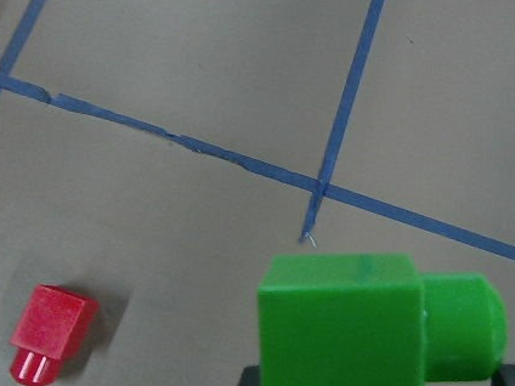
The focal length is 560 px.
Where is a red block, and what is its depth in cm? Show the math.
Position in the image: (51, 329)
Edges: (25, 384), (69, 292)
Apparent span = sqrt((69 - 25)**2 + (384 - 292)**2) = 102 px
Actual span ~ 6.0 cm
Distance from the camera = focal length * actual span / apparent span = 560 * 6.0 / 102 = 32.9 cm
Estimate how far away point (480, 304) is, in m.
0.148
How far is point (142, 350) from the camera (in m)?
0.371
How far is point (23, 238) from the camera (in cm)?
37.6
